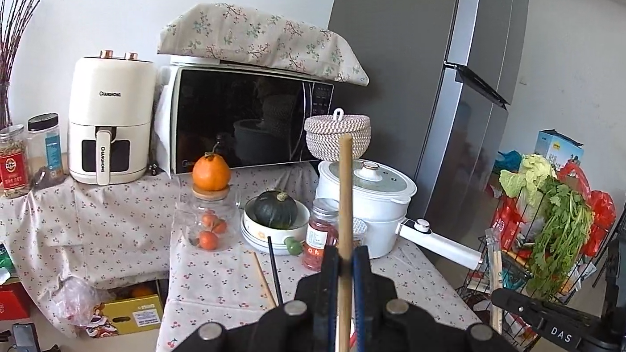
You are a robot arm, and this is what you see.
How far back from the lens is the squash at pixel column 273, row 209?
22.3 in
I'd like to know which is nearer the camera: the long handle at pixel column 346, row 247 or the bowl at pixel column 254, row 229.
The long handle
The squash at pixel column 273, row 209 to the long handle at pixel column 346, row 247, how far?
18.6 in
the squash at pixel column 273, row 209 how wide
4.0 in
